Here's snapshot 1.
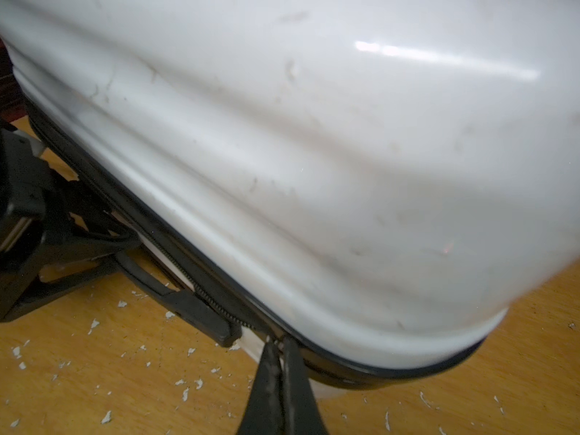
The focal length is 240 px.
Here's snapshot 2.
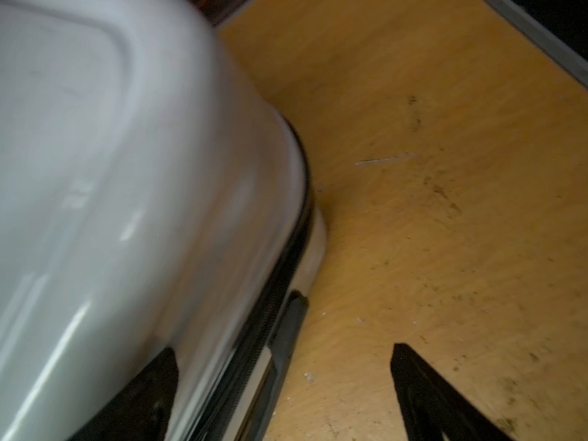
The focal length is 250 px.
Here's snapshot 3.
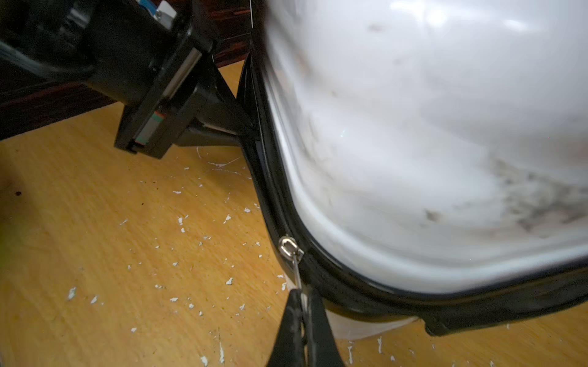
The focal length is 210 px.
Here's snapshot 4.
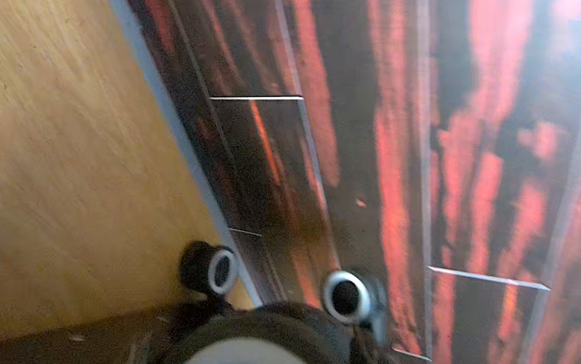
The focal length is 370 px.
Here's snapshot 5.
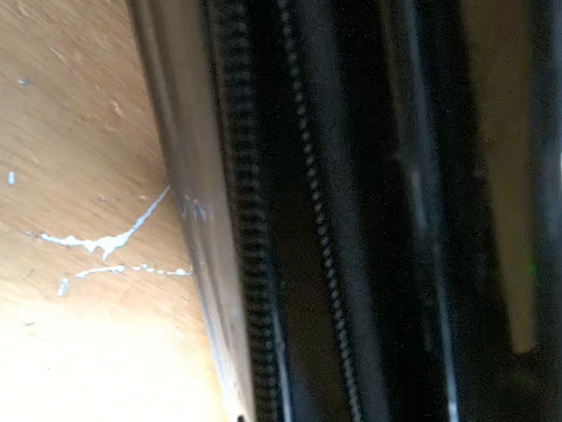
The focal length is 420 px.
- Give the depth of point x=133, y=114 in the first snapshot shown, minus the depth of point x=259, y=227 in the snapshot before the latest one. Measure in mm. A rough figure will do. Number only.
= -467
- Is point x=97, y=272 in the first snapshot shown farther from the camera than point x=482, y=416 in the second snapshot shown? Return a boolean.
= True
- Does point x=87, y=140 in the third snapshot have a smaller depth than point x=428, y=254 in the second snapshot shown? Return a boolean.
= False
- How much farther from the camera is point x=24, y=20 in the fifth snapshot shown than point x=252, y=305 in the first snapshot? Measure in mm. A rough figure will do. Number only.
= 36
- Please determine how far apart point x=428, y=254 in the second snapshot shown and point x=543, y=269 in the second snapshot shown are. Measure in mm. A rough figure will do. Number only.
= 84
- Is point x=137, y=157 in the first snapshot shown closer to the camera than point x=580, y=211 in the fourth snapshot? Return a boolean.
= True
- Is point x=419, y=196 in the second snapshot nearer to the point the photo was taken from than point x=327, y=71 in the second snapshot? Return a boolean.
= True
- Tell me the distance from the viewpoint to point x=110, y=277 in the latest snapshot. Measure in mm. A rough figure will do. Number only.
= 162
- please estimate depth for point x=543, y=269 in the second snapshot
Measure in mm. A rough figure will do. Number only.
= 224
